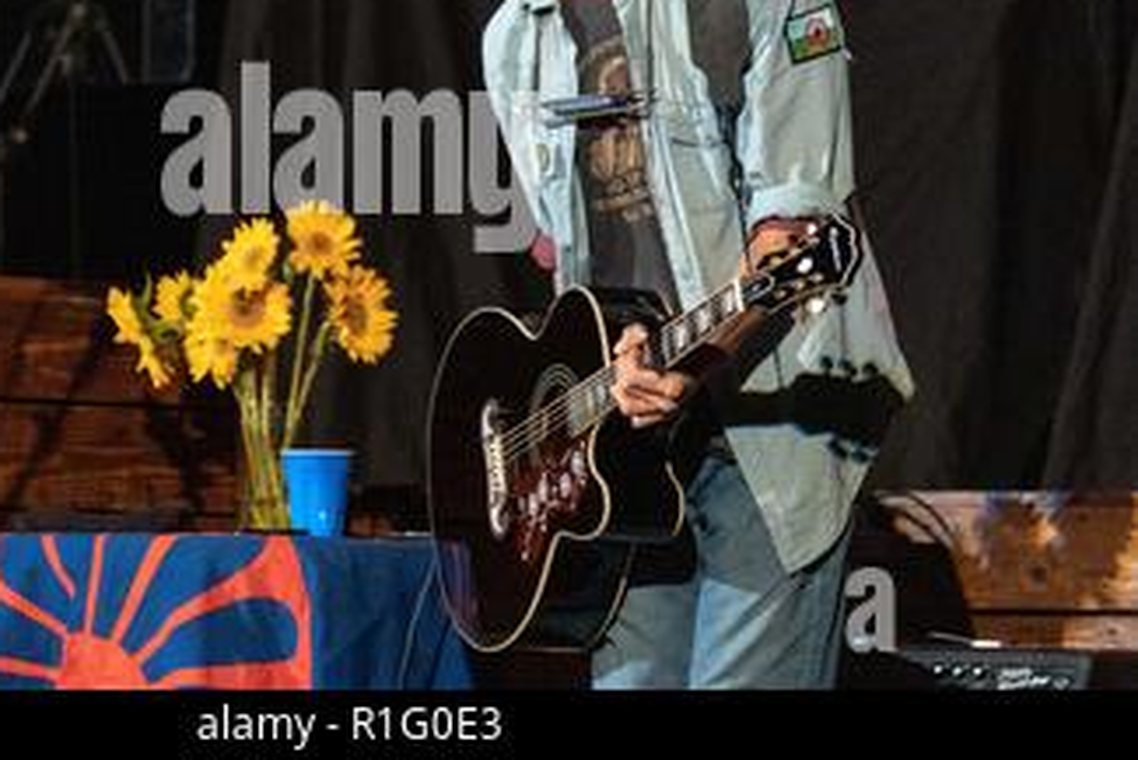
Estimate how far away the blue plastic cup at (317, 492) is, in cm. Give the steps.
Opposite edges: (317, 447), (317, 536)
True size ≈ 16.6 cm
Size in the image = 536 - 447 = 89 px
Focal length ≈ 5810 px
Distance = focal length × true size / size in the image = 5810 × 16.6 / 89 = 1083.7 cm
